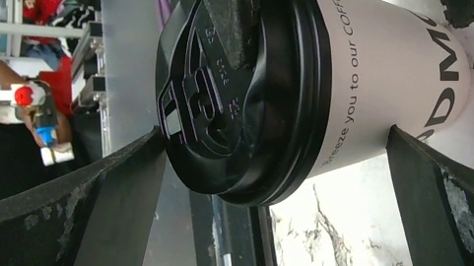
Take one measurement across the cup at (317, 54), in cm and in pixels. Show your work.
Actual size: about 11.0 cm
Opposite edges: (161, 121), (414, 14)
Size in the image = sqrt((414 - 161)^2 + (121 - 14)^2) = 275 px
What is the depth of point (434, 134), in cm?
19.6
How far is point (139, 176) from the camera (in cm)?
12.2
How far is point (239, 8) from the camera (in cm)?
10.1
